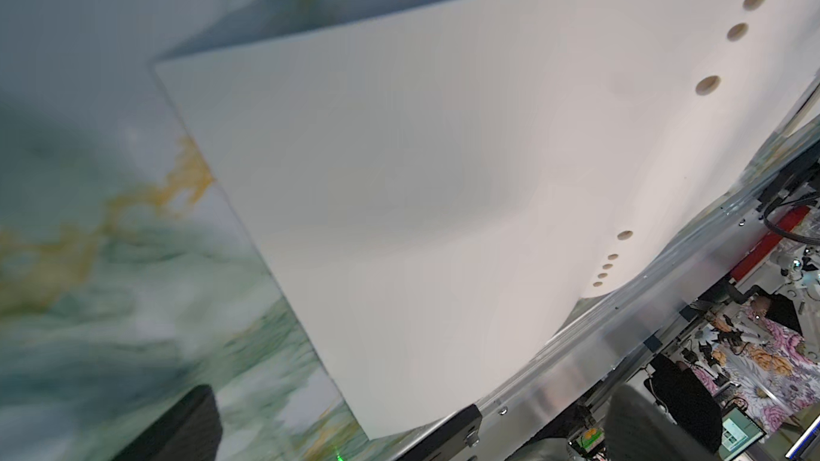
Prompt: how to center the jaws on the punched page at column 463, row 152? left or right, up or down, how much
Options: 0.014 m right / 0.051 m down | 0.014 m right / 0.051 m up
Response: 0.014 m right / 0.051 m up

Prompt: how far till the fingertips are even with the punched page at column 463, row 152
Options: 0.050 m | 0.025 m | 0.013 m
Response: 0.025 m

